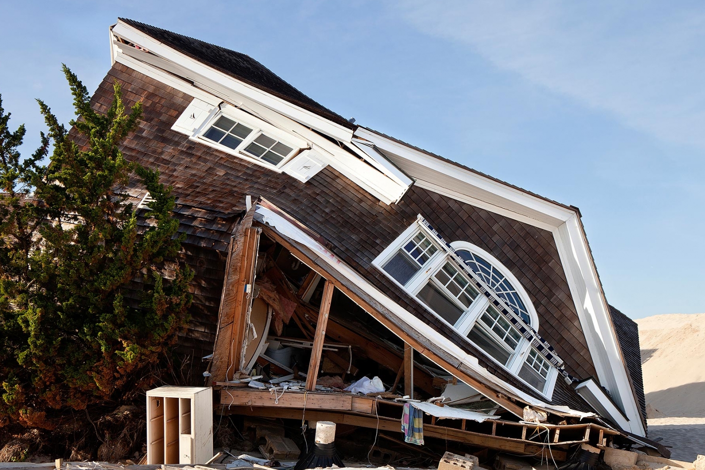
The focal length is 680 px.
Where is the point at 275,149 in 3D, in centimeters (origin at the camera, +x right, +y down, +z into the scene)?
(-146, -163, 1296)

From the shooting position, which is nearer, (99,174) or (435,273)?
(99,174)

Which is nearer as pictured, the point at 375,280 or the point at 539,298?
the point at 375,280

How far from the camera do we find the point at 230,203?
10903 mm

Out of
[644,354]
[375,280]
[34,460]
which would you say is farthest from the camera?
[644,354]

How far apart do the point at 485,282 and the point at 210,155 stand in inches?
221

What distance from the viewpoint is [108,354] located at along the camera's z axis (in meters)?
8.77

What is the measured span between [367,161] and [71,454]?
21.8 ft

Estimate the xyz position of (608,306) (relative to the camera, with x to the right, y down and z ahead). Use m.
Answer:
(4.63, 1.30, 12.26)

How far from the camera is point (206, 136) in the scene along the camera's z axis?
13293 mm

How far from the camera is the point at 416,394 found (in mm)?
11130

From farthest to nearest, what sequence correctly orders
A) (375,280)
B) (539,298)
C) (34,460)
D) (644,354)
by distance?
1. (644,354)
2. (539,298)
3. (375,280)
4. (34,460)

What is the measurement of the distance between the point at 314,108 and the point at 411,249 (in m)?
3.12

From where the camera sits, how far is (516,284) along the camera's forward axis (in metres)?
12.6

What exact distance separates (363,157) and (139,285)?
4.48m

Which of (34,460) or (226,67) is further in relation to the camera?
(226,67)

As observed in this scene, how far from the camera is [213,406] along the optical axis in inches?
371

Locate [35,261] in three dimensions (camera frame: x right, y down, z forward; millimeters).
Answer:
(-4165, 351, 9000)

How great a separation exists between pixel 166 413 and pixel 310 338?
11.1 ft

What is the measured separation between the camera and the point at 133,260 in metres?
9.26

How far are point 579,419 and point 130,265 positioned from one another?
6.68 metres

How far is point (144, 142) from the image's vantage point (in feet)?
43.3

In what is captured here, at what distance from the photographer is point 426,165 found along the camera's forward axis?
12231mm
